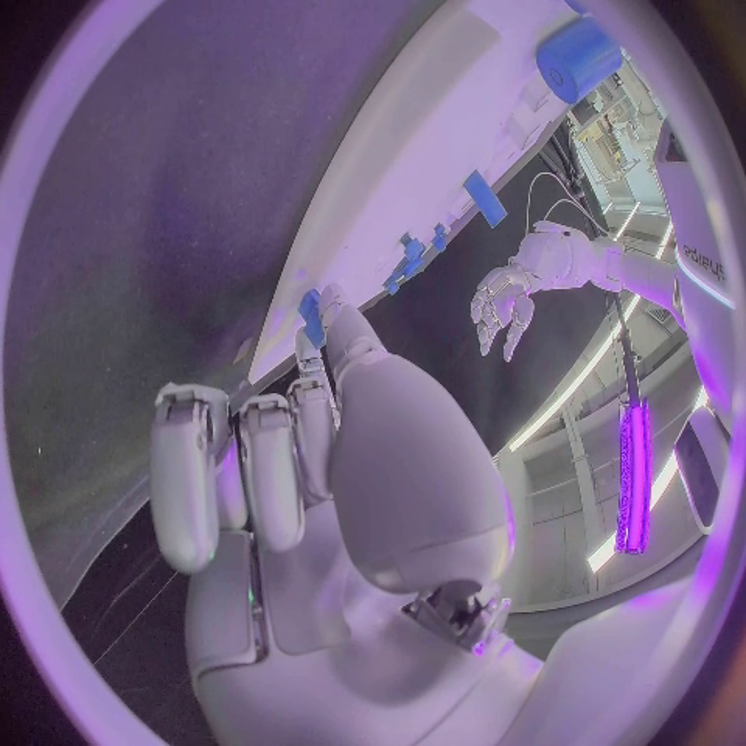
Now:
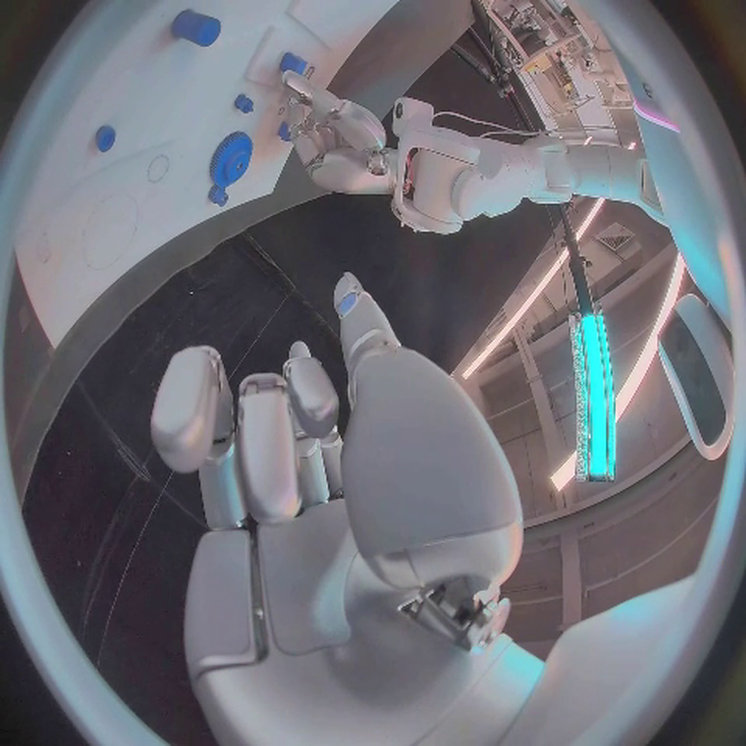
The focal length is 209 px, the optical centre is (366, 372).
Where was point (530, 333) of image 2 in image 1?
[578, 410]
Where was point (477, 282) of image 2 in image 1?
[536, 362]
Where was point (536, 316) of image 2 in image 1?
[586, 392]
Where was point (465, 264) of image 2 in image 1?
[527, 345]
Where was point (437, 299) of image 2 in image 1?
[499, 375]
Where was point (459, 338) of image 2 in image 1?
[514, 413]
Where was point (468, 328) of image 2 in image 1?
[524, 405]
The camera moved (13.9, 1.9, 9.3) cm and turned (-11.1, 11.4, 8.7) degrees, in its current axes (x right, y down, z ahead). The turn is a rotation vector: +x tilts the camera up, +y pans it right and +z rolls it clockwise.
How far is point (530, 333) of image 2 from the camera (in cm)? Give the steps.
Match in image 1: (578, 410)
Lens distortion: too large to triangulate
Estimated depth ≈ 258.6 cm
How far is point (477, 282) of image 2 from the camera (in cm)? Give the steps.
Match in image 1: (536, 362)
Lens distortion: too large to triangulate
Estimated depth ≈ 110.7 cm
